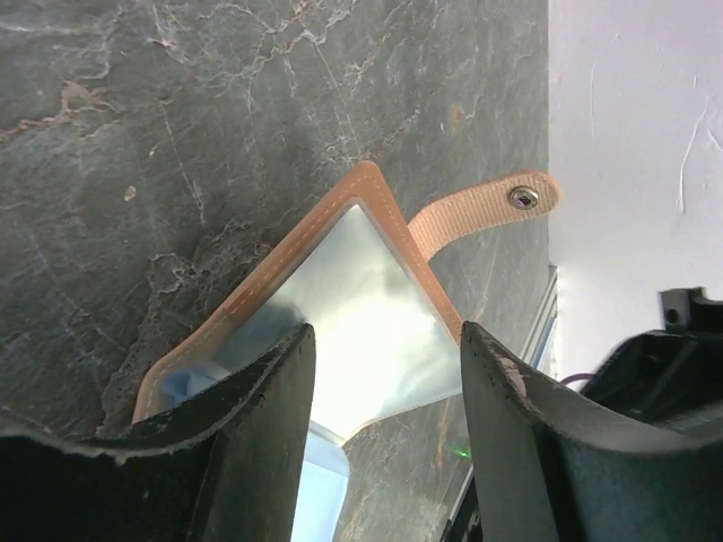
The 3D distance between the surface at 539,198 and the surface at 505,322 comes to 11 inches.
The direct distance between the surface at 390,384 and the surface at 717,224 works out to 19 inches.
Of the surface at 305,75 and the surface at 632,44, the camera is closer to the surface at 305,75.
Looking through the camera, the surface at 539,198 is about 7 inches away.
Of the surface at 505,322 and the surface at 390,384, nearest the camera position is the surface at 390,384.
